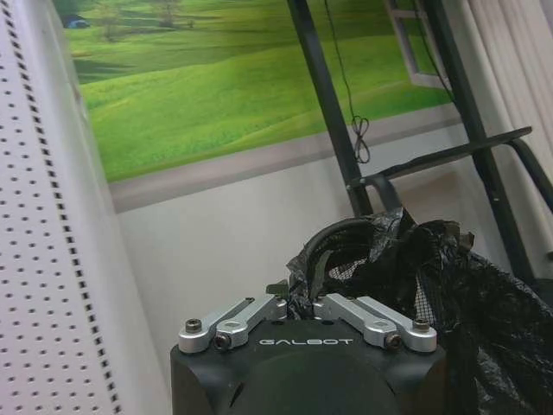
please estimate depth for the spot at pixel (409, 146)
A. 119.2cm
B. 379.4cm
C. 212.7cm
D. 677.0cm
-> A.
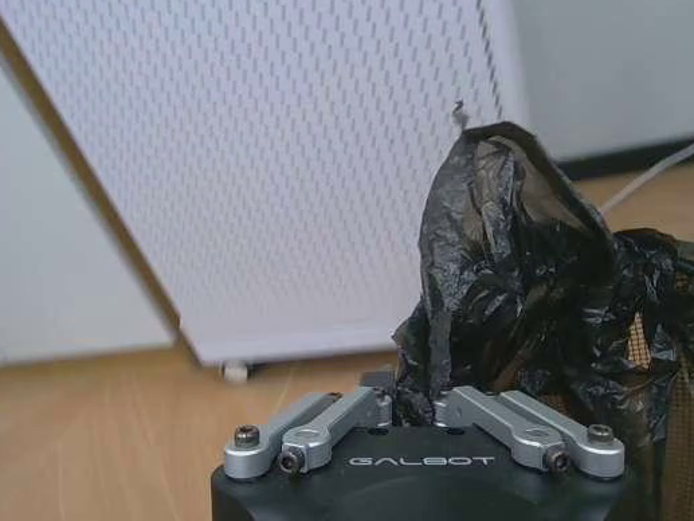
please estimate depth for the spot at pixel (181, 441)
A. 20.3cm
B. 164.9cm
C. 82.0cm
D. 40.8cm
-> C.
